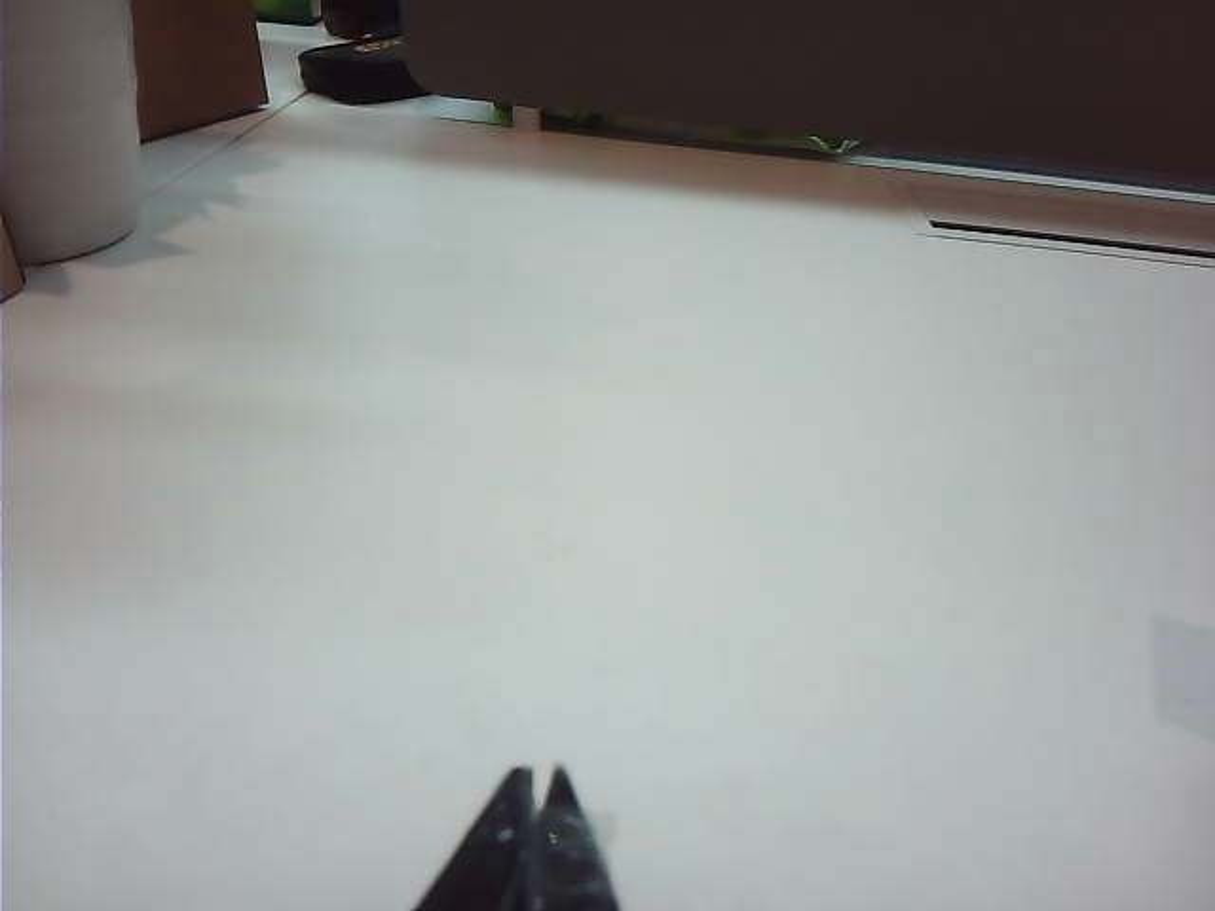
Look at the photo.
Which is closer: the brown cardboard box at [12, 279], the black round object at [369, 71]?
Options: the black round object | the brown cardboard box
the brown cardboard box
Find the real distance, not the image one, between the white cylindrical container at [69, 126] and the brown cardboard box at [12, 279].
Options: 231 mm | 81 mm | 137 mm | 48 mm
81 mm
